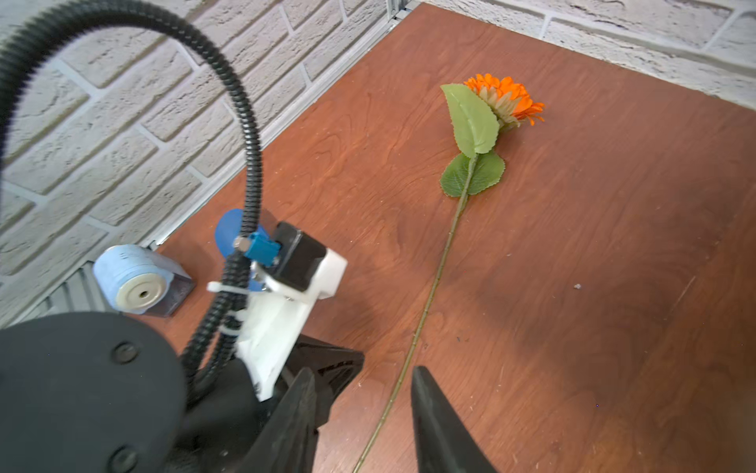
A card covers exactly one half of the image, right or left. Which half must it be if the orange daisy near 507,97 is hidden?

Right.

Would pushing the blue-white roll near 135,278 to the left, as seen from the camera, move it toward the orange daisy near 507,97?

No.

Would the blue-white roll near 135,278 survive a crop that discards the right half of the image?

Yes.

